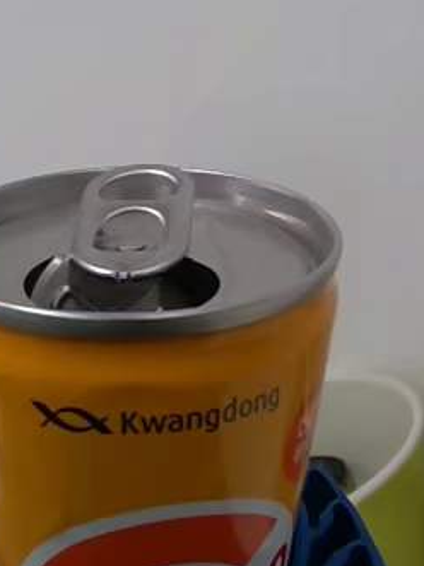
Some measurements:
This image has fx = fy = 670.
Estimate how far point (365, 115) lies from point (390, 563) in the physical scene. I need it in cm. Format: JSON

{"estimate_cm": 25.9}

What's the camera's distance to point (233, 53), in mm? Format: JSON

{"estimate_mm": 449}

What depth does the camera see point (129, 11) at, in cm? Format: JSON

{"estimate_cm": 47.0}

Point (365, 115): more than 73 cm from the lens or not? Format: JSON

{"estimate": false}

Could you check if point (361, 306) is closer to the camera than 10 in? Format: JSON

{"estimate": false}

